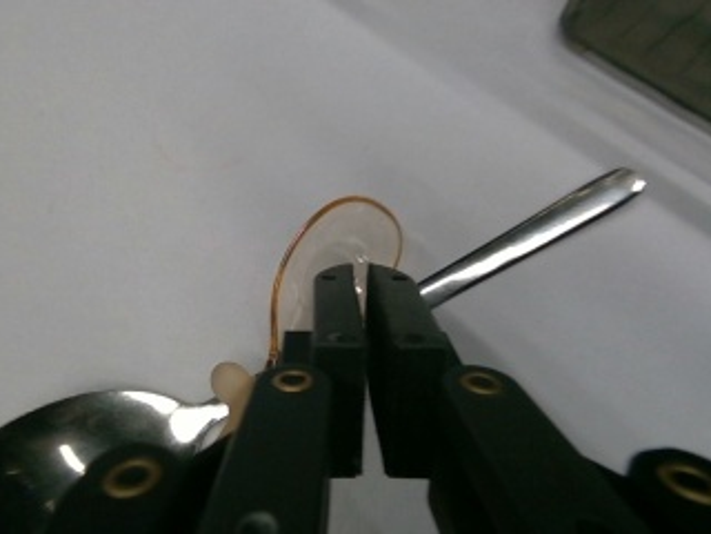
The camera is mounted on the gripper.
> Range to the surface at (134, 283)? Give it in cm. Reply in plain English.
The estimated depth of the surface at (134, 283) from the camera is 12.8 cm.
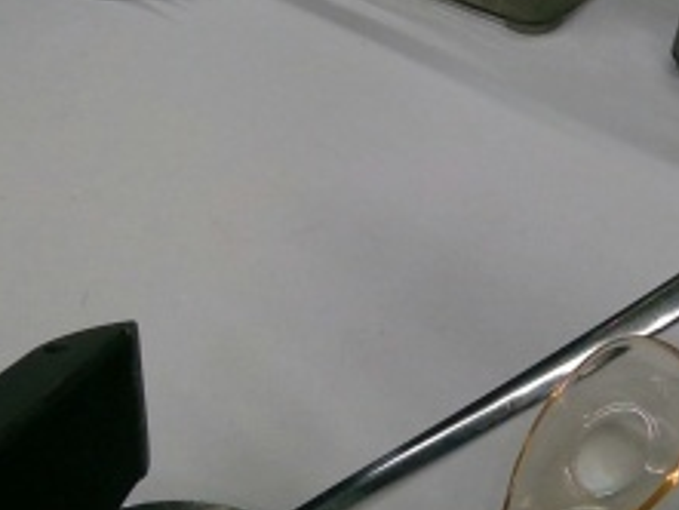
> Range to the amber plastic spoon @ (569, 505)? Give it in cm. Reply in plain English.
The estimated depth of the amber plastic spoon @ (569, 505) from the camera is 11.5 cm.
